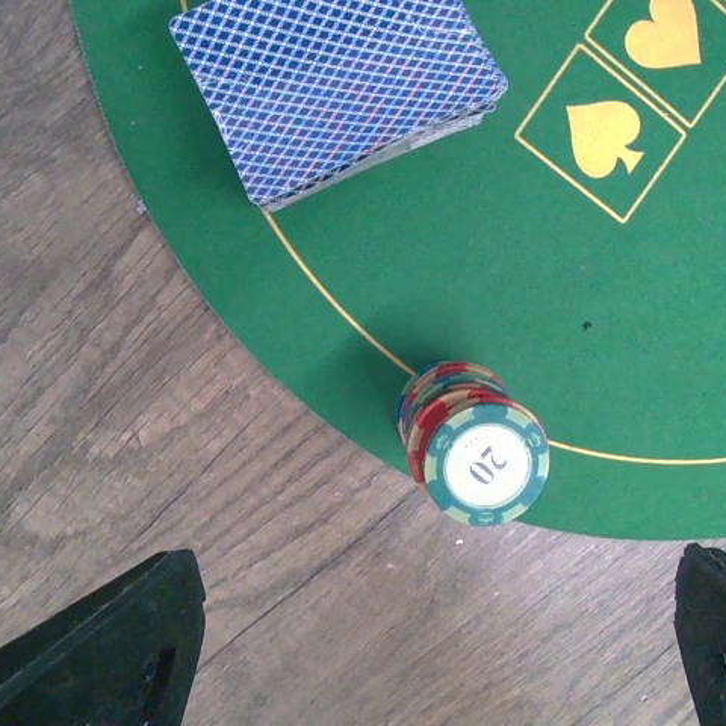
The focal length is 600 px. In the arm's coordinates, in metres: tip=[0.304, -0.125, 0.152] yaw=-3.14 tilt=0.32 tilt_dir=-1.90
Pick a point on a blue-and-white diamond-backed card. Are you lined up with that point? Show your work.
Blue-and-white diamond-backed card: pixel (319, 91)
Going straight down, the gripper lands at: (407, 440)
Offset right in the image ≈ -0.025 m
Offset up in the image ≈ 0.109 m
Image right, in the arm's axes = (cos(yaw), sin(yaw)) = (cos(-3.14), sin(-3.14)) = (-1.000, -0.002)
Image up, in the arm's axes = (-sin(yaw), cos(yaw)) = (0.002, -1.000)
Move = offset right × image right + offset up × image up = -0.025 × (-1.000, -0.002) + 0.109 × (0.002, -1.000) = (0.025, -0.109) m
Goal = tip + move = (0.304, -0.125) + (0.025, -0.109) = (0.329, -0.234) m
Distance to move = √(0.025² + (-0.109)²) = 0.112 m
Lined up (within 0.02 m)? 0.112 ≥ 0.02, so no
